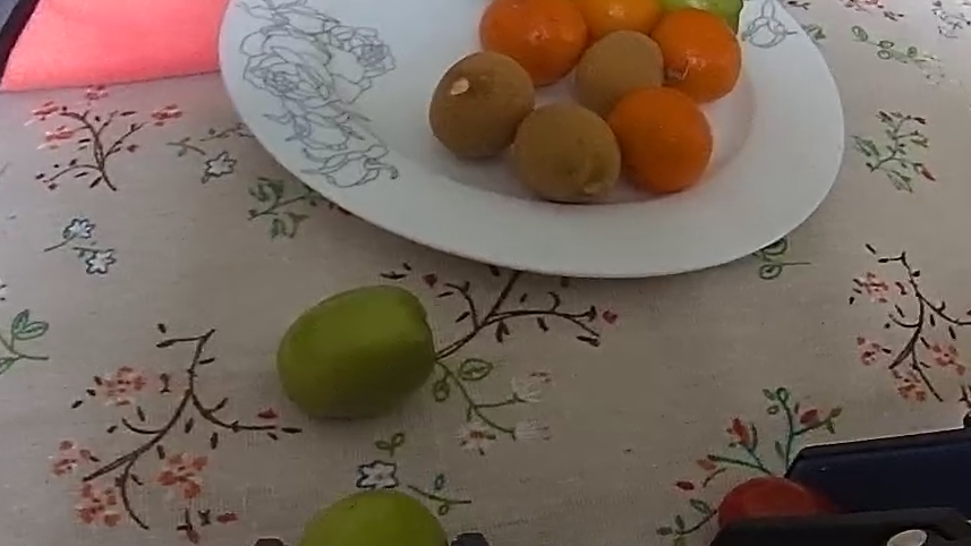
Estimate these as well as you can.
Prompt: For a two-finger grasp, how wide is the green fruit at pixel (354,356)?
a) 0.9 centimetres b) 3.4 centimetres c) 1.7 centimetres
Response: b

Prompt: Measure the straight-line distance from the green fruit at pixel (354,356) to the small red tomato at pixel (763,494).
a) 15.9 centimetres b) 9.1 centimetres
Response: b

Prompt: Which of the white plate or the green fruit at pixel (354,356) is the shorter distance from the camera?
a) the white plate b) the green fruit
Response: b

